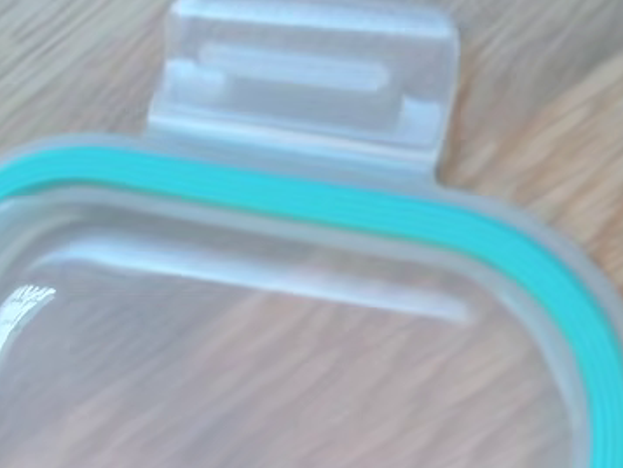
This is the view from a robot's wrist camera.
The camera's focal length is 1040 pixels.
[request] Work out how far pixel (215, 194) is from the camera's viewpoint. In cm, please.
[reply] Looks like 17.0 cm.
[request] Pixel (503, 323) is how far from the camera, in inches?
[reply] That's 6.2 in.
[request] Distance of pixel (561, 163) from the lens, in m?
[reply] Depth: 0.157 m.
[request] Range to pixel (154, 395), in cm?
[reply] 17.5 cm, roughly.
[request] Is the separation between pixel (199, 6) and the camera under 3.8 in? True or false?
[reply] false
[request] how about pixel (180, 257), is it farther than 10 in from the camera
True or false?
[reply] false
